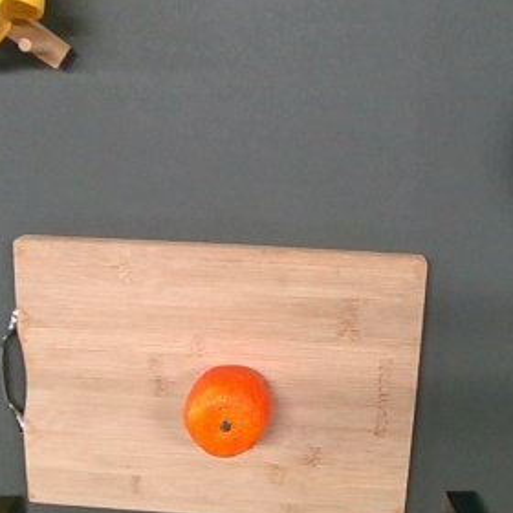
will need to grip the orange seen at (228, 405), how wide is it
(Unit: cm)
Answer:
approximately 6 cm
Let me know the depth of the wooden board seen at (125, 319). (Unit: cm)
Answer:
approximately 58 cm
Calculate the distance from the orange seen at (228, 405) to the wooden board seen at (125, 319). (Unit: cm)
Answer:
approximately 12 cm
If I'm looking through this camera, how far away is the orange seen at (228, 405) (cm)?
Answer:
approximately 53 cm
